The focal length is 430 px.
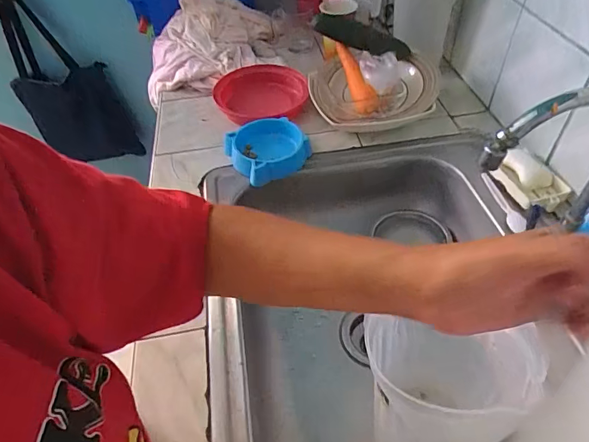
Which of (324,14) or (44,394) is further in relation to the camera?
(324,14)

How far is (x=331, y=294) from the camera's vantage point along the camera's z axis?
0.30 meters

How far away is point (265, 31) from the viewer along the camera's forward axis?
3.660 ft

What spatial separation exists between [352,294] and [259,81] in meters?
0.77

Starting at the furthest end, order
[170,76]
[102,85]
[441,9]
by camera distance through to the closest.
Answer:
[102,85] → [170,76] → [441,9]

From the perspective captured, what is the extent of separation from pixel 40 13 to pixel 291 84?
0.89 meters

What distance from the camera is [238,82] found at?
95.8 cm

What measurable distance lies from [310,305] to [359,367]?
38.3cm

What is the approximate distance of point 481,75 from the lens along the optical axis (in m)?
0.89

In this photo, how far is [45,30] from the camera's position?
1.29 metres

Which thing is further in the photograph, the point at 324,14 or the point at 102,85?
the point at 102,85

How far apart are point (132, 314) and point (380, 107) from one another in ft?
2.08

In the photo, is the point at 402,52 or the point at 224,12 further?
the point at 224,12

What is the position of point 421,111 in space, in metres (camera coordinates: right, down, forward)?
(0.238, -0.204, 0.796)

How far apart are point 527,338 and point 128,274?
0.41m

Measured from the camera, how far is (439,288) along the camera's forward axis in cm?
24.5

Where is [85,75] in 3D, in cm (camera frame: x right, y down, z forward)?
(-67.5, -47.1, 137.5)

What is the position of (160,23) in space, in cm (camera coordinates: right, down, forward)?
(-37.7, -55.8, 120.0)

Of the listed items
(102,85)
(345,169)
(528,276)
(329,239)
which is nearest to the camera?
(528,276)

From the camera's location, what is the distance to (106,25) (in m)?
1.25

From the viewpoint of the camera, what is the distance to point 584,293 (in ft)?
0.73

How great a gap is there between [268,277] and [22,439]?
17.7cm

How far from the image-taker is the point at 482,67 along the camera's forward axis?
87.8 centimetres
